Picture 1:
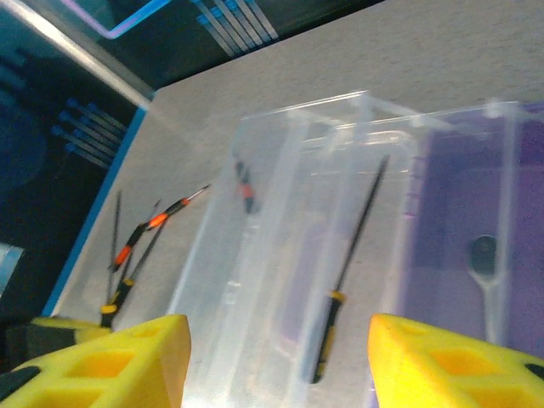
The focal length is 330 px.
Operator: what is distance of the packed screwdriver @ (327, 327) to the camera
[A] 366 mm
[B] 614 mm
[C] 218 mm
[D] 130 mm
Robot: C
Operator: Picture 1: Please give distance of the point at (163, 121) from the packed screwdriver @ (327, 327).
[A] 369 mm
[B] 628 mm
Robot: B
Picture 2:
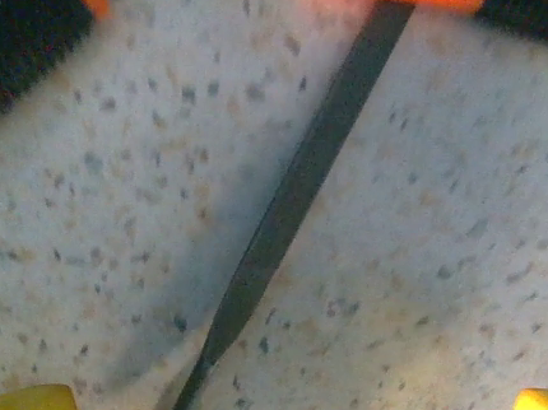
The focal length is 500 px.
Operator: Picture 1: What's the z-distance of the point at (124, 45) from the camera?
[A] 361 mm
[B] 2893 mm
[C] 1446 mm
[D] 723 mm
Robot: D
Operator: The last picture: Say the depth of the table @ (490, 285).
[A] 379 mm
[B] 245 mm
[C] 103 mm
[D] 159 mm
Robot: C
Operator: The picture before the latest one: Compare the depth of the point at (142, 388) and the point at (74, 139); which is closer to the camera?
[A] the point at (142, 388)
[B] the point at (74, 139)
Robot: A
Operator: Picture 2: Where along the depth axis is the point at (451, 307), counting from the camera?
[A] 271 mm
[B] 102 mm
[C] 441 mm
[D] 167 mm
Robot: B
